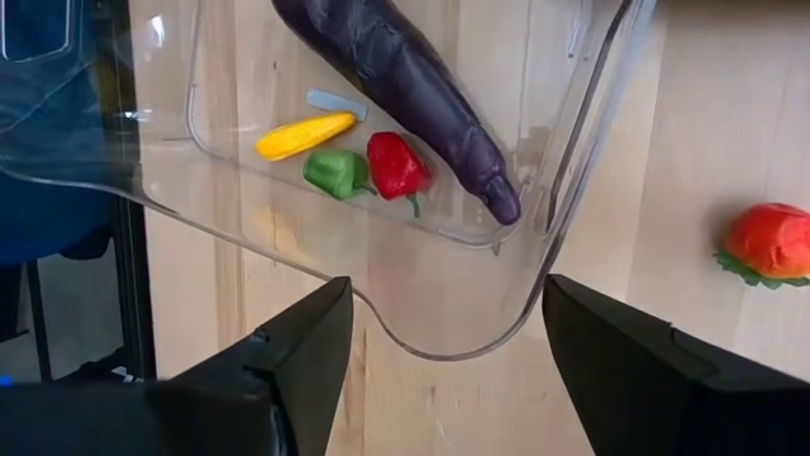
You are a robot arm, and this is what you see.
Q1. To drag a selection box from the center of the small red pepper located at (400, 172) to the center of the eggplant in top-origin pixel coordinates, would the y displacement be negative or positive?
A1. negative

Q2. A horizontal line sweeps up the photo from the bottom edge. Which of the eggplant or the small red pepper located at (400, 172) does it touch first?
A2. the small red pepper

